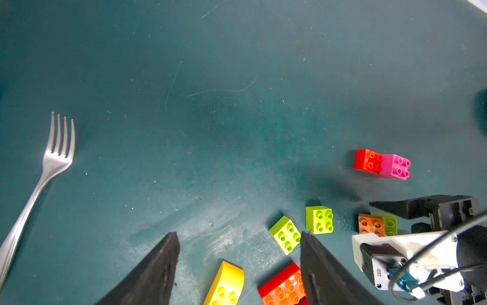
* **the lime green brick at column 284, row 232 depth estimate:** 23.4 cm
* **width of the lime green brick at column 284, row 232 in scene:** 3.2 cm
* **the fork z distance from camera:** 18.8 cm
